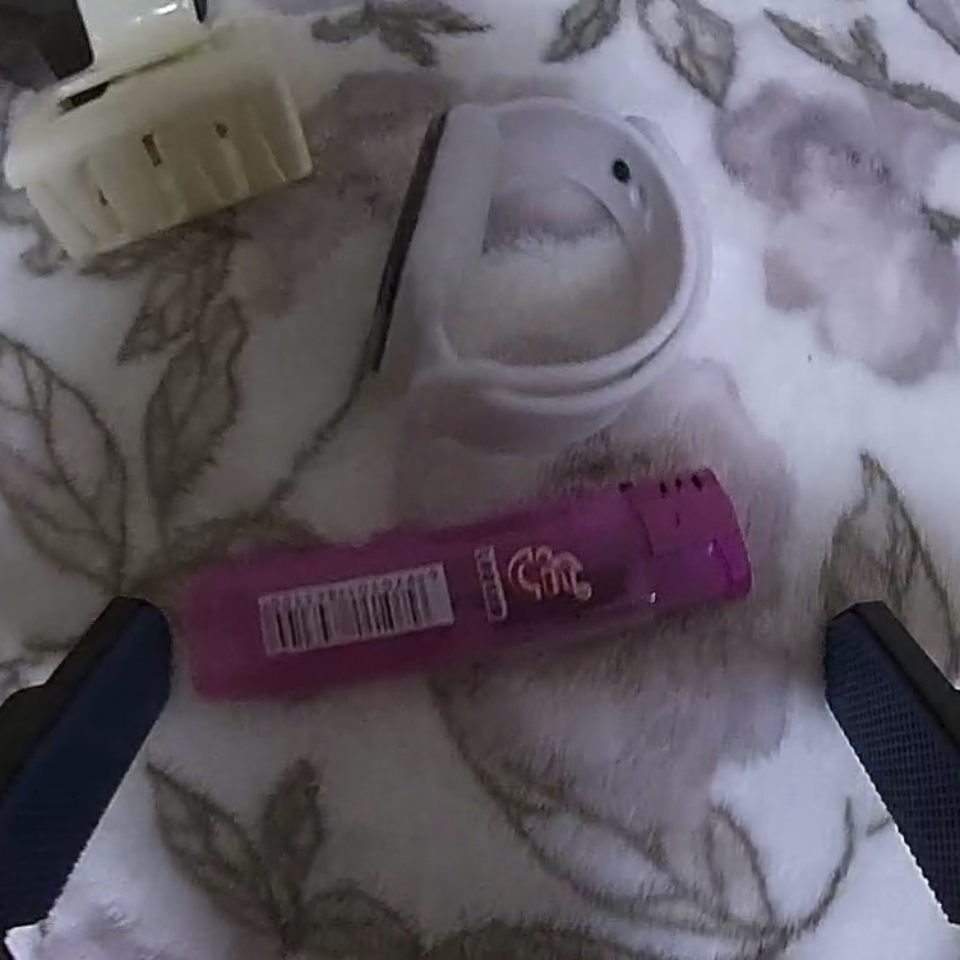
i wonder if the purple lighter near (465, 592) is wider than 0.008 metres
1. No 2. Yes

2.

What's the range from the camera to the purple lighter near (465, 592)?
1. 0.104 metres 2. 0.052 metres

1.

